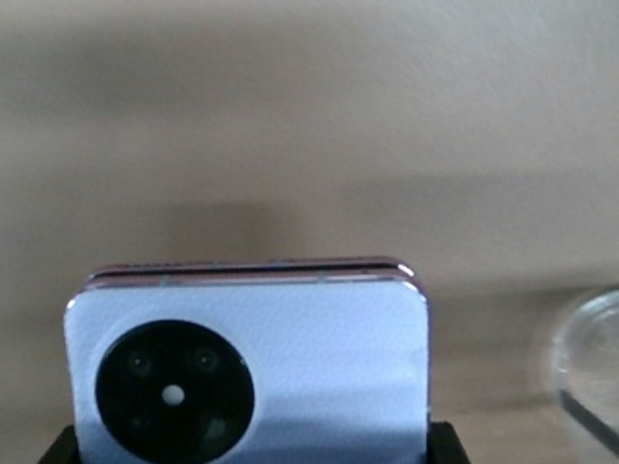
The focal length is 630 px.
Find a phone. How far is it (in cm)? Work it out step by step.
Position in the image: (252, 396)
Opposite edges: (77, 429), (427, 429)
Apparent span = 427 - 77 = 350 px
Physical span ≈ 7.3 cm
Distance from the camera = focal length · physical span / apparent span = 630 · 7.3 / 350 = 13.1 cm
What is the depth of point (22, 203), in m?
0.23
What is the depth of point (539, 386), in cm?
23.7
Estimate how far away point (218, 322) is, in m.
0.13
